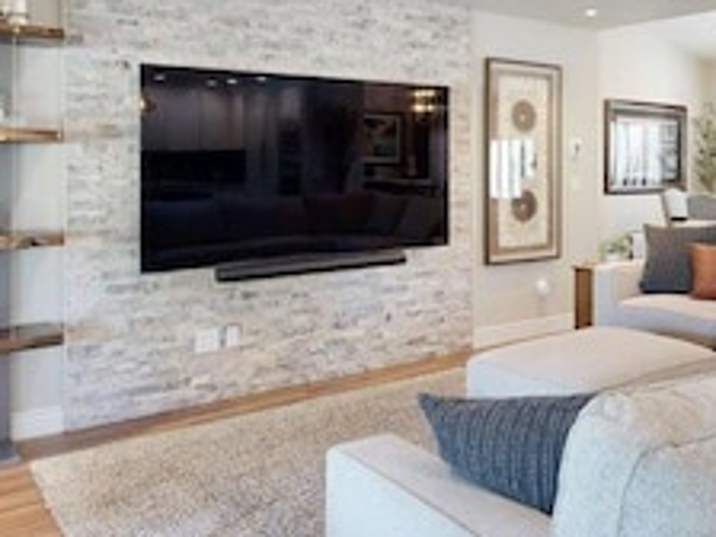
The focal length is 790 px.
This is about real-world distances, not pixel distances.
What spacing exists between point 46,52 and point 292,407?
2122mm

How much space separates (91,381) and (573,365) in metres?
2.50

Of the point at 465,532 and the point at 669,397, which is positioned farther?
the point at 465,532

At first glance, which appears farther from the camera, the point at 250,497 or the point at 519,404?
the point at 250,497

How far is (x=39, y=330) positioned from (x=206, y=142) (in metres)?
1.15

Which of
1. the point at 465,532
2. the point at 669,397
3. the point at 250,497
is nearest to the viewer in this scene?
the point at 669,397

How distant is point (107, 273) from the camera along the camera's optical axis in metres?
4.41

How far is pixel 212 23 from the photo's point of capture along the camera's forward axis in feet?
14.6

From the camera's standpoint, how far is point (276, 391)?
488 centimetres

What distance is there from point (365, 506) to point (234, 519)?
5.17 ft

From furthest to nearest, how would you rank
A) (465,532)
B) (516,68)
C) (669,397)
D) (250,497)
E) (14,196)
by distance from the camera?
(516,68) → (14,196) → (250,497) → (465,532) → (669,397)

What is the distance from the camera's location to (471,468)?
1.61 meters

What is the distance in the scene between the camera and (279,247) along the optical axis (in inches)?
184

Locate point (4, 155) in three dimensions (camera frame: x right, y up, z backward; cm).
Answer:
(-156, 56, -411)

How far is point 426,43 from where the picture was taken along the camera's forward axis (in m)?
5.12

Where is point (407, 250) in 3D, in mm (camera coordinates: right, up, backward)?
(363, 126, -5251)

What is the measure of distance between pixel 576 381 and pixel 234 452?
5.36 feet

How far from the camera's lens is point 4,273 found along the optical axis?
4.15 m

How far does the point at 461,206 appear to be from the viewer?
545 cm

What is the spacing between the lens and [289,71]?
470 centimetres

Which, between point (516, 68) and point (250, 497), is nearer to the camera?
point (250, 497)

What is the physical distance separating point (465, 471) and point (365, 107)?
3.47 metres

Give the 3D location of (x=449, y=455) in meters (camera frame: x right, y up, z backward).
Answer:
(0.20, -0.37, -1.66)
